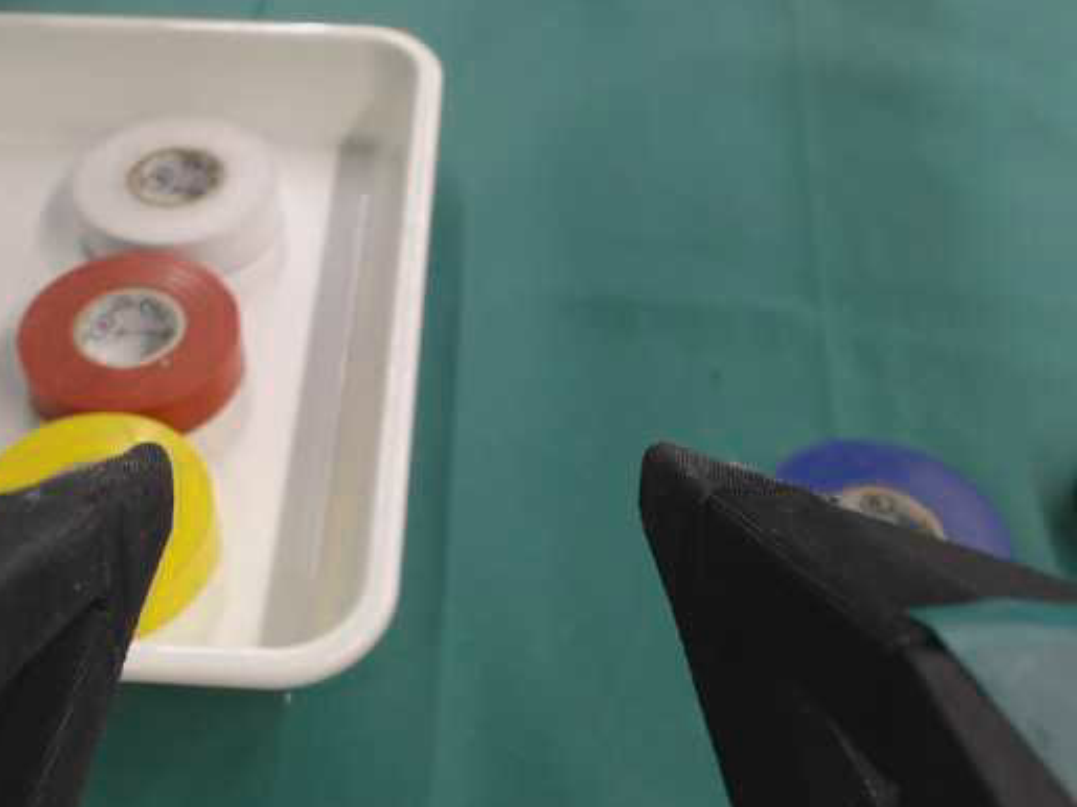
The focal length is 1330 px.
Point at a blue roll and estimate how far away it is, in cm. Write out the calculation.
Pixel: (889, 481)
Opposite edges: (798, 452), (1001, 518)
Span in pixels = √((1001 - 798)² + (518 - 452)²) = 213 px
True span ≈ 6.2 cm
Depth = focal length × true span / span in pixels = 1330 × 6.2 / 213 = 38.7 cm
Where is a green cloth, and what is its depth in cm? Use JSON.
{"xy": [758, 168], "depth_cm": 52.9}
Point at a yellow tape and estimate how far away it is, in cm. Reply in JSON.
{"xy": [65, 444], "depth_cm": 41.0}
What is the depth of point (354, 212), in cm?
51.2
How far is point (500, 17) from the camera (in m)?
0.596
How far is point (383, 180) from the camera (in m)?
0.516
